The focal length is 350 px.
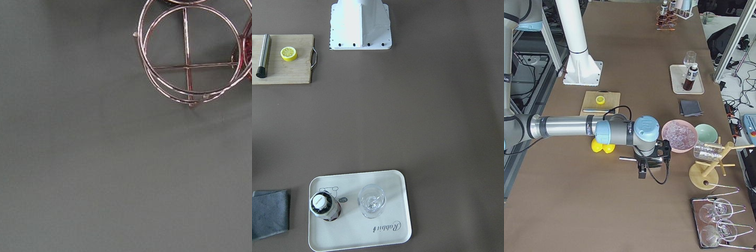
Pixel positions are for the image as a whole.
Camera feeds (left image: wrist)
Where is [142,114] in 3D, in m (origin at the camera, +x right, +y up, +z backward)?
(0.017, 0.012, -0.356)

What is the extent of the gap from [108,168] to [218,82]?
0.466 ft

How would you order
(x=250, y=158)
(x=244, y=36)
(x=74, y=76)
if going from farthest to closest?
(x=74, y=76) > (x=250, y=158) > (x=244, y=36)

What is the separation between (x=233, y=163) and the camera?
344 millimetres

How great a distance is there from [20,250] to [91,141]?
5.08 inches

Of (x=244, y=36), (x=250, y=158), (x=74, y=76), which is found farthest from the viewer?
(x=74, y=76)

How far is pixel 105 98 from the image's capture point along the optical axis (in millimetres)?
361

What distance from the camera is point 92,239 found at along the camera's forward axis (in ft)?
1.170

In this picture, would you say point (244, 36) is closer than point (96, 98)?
Yes

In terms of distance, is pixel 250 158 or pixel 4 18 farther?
pixel 4 18

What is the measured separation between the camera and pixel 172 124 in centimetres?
35.2

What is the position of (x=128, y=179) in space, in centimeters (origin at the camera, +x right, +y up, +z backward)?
(0.3, -5.3, -35.5)

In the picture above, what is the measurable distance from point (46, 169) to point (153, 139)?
4.44 inches

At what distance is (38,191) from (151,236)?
0.121m

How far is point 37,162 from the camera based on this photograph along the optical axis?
1.201 ft

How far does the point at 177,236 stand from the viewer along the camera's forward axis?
0.347m

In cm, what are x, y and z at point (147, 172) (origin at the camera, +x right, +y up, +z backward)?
(2.2, -4.7, -35.3)

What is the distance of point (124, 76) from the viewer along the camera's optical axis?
0.360 metres

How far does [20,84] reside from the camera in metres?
0.371

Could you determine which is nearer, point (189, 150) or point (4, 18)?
point (189, 150)

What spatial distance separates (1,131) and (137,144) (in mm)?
138

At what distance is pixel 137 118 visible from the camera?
35.7cm

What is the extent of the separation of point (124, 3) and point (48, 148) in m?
0.168
